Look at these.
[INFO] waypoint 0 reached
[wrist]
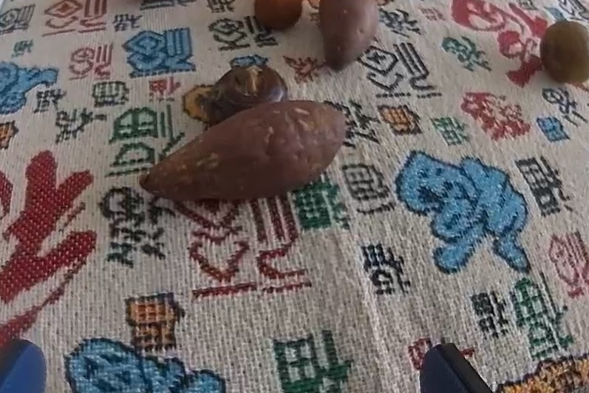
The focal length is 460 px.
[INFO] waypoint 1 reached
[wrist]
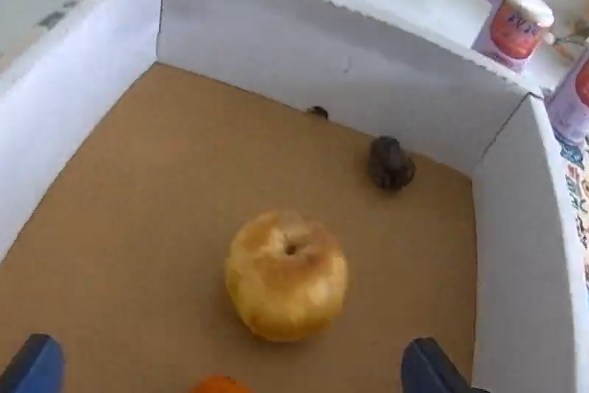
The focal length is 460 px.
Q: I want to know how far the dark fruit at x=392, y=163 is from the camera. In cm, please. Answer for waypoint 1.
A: 30.0
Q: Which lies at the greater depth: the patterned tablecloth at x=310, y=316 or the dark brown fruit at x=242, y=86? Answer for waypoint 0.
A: dark brown fruit
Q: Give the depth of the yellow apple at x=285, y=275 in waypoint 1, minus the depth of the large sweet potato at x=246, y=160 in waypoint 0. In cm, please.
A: 3.1
